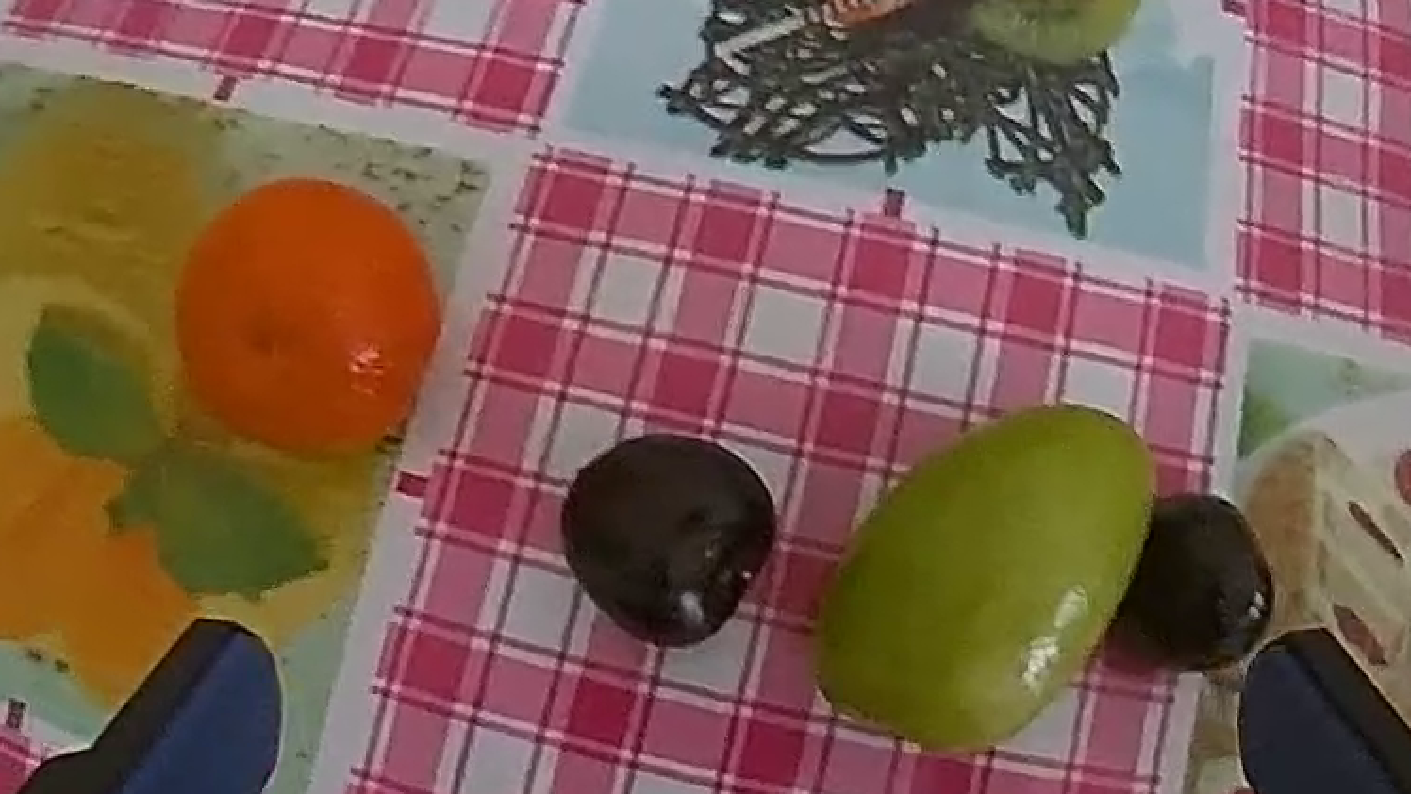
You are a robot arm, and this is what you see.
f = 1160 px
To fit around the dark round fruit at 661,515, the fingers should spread 1.1 inches.
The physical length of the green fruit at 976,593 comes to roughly 2.0 inches.
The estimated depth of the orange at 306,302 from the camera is 6.0 inches.
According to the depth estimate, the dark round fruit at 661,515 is 6.1 inches from the camera.
